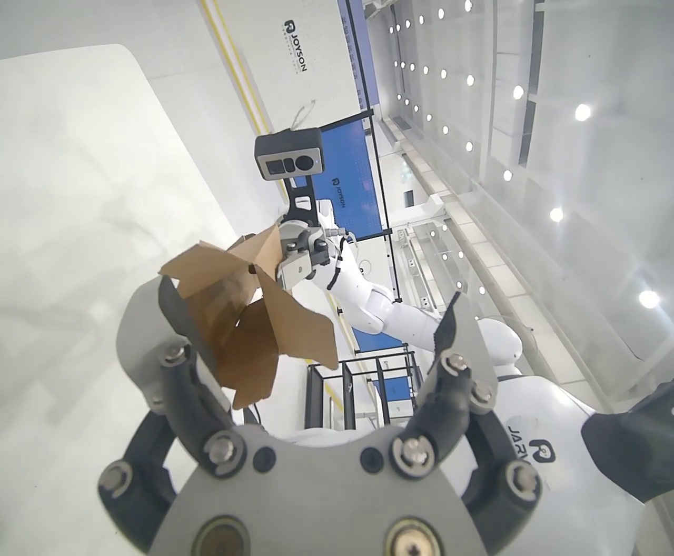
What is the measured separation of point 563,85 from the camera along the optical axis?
2948 mm

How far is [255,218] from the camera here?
7.356 ft

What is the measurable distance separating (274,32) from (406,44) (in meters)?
4.836

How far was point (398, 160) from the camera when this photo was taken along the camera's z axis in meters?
6.089

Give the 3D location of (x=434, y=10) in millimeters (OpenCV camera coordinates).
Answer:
(2161, -5243, 4404)

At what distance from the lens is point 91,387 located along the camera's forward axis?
270 millimetres

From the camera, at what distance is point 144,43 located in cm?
126.4

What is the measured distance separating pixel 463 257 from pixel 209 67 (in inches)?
222.49

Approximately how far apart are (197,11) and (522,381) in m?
3.089

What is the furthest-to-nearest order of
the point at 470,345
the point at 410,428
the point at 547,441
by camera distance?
the point at 547,441
the point at 470,345
the point at 410,428

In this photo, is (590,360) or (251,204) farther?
(590,360)

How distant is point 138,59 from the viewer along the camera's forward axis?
121.9cm

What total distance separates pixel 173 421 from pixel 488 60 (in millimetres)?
5977

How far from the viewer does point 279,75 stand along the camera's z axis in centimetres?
235.3

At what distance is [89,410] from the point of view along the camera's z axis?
26.1cm

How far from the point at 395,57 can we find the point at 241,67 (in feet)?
16.154

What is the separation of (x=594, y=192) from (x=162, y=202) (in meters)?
4.698

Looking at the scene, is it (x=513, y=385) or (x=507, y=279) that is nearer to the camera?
(x=513, y=385)

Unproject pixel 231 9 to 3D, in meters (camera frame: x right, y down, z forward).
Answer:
(-0.792, -2.405, 2.025)

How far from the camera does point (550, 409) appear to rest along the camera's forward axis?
37.2cm

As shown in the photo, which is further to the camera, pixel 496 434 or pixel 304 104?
pixel 304 104

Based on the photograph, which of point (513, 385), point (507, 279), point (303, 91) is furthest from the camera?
point (507, 279)

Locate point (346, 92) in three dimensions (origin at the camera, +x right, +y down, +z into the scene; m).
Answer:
(0.238, -1.864, 2.404)
